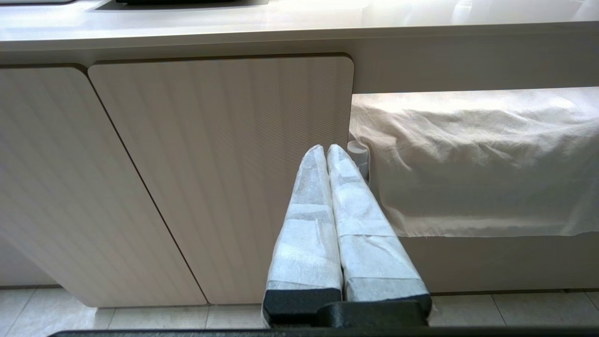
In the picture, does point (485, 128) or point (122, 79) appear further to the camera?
point (485, 128)

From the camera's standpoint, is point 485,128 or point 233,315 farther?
point 233,315

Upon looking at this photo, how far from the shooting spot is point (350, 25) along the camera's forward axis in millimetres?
444

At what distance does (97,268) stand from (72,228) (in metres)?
0.20

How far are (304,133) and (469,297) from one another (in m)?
0.92

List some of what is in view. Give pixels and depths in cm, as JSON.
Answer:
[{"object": "cabinet door", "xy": [219, 177], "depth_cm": 62.4}]

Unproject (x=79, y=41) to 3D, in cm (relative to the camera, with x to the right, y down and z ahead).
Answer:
(-32.1, -18.8, 43.7)

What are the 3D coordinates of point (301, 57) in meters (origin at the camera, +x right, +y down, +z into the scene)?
(0.000, -0.170, 0.457)

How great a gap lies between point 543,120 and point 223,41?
0.81 m

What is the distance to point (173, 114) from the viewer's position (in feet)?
1.71

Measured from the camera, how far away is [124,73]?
1.530 feet

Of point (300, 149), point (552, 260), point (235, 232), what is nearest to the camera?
point (300, 149)

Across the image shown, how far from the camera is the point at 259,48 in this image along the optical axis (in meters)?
0.46

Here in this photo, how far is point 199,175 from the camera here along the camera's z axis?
61.9cm

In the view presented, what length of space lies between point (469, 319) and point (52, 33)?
1.29 meters

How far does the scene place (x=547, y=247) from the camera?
0.85 meters

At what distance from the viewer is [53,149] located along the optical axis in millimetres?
571

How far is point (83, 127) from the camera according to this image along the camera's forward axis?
0.53 m
